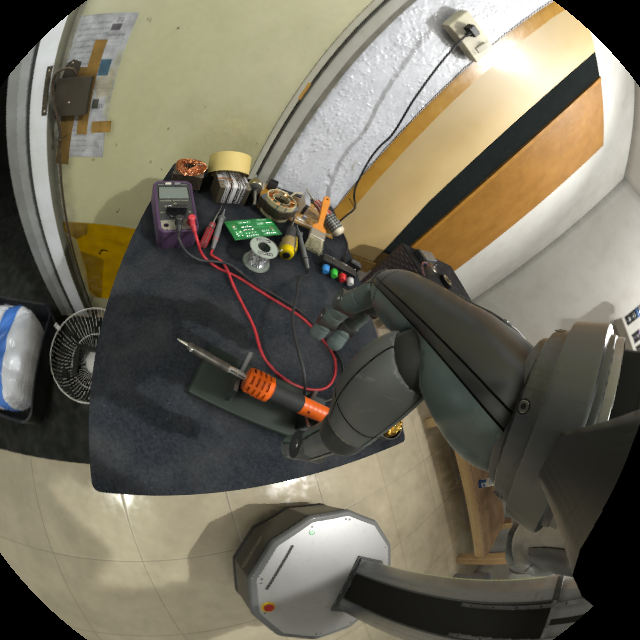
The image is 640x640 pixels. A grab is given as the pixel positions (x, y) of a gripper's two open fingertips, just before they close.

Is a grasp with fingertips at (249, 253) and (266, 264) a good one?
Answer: No

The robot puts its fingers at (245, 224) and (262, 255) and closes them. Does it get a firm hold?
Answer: No

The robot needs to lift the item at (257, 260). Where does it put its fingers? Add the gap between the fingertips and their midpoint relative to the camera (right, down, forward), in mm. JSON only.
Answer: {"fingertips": [[239, 249], [276, 268]], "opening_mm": 64, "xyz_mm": [-91, -90, 336]}

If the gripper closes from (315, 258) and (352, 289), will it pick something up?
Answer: Yes

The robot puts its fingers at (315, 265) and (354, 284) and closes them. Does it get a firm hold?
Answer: Yes

